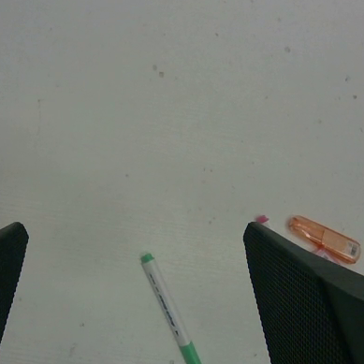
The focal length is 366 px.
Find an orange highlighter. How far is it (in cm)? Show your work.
Location: (323, 239)
Edge pixels: (288, 224), (360, 257)
Size in pixels = sqrt((360 - 288)^2 + (257 - 224)^2) = 79 px
True size: about 8.7 cm
Depth = focal length * true size / size in pixels = 366 * 8.7 / 79 = 40.3 cm
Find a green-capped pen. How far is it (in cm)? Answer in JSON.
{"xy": [170, 313], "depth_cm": 35.1}
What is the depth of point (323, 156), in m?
0.441
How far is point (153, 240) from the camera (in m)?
0.373
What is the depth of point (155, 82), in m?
0.423
